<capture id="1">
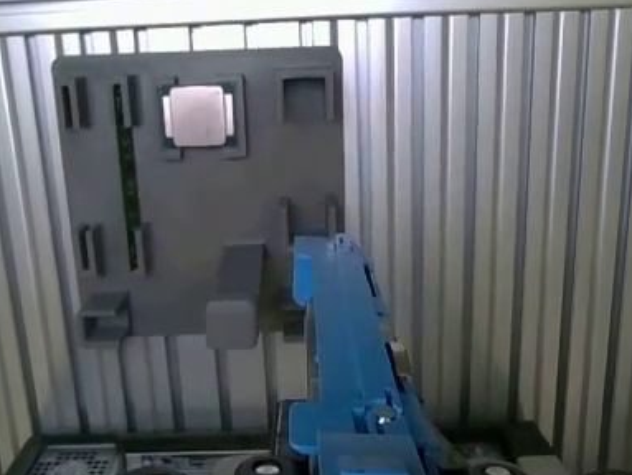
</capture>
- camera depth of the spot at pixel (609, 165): 19.9 inches
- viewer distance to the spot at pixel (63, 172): 18.3 inches
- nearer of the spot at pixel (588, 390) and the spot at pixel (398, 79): the spot at pixel (398, 79)
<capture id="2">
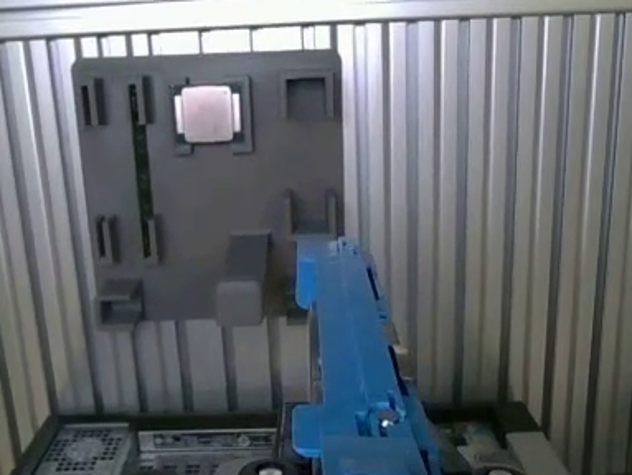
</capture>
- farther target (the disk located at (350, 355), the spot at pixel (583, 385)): the spot at pixel (583, 385)
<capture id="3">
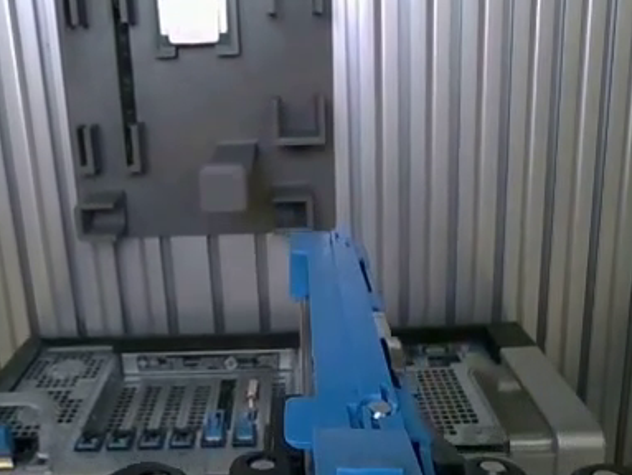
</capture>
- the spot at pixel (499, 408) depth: 18.0 inches
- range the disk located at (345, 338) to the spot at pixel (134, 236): 14.9 inches
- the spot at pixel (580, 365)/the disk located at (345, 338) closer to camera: the disk located at (345, 338)
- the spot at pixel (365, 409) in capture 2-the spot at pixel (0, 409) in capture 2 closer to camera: the spot at pixel (365, 409) in capture 2
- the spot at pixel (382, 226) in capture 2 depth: 21.4 inches
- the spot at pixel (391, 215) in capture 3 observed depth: 21.3 inches
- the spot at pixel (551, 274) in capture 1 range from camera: 20.7 inches
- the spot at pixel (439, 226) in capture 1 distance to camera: 20.1 inches
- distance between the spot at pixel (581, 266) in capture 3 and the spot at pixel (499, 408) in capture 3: 6.8 inches
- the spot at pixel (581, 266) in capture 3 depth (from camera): 22.2 inches
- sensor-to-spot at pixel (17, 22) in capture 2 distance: 18.9 inches
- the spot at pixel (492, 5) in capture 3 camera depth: 19.9 inches
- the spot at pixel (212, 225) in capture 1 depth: 19.1 inches
